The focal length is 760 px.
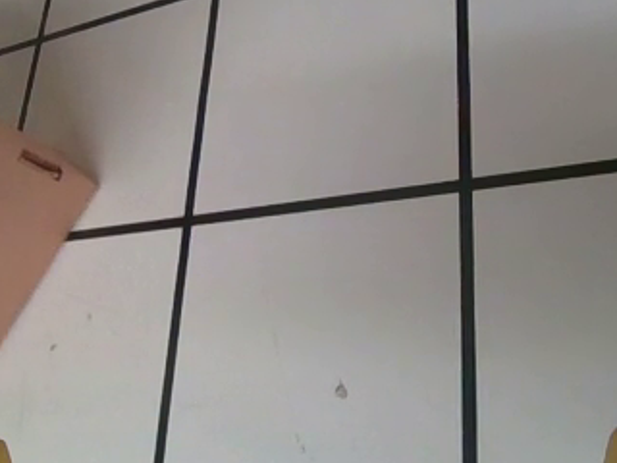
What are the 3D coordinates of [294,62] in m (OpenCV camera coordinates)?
(-0.005, -0.060, 0.269)

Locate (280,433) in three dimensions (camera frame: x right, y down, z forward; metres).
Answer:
(-0.008, 0.059, 0.226)

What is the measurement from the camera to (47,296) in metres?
0.29

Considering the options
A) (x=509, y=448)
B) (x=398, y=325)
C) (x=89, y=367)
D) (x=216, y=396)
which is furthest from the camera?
(x=89, y=367)

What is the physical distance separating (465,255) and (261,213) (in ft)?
0.24

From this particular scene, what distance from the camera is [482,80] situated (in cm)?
23.1

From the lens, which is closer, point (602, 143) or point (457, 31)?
point (602, 143)

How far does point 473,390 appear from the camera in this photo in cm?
20.4

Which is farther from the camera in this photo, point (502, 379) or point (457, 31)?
point (457, 31)

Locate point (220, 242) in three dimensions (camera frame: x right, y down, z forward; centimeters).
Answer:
(-3.0, 0.3, 25.9)

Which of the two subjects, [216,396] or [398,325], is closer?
[398,325]

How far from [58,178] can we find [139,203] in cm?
3.1

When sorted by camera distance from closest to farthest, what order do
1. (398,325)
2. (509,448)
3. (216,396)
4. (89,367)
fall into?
1. (509,448)
2. (398,325)
3. (216,396)
4. (89,367)

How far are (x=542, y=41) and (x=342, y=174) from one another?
0.07m

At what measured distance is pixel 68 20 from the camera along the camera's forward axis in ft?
1.12

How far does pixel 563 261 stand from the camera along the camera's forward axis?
0.666ft

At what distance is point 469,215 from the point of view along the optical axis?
21.9cm

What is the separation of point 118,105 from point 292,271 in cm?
11.5

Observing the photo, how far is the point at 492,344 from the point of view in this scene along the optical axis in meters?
0.20

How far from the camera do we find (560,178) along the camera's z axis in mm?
210

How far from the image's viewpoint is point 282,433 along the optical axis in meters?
0.23

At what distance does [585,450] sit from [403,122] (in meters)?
0.11

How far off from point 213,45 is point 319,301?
116 mm
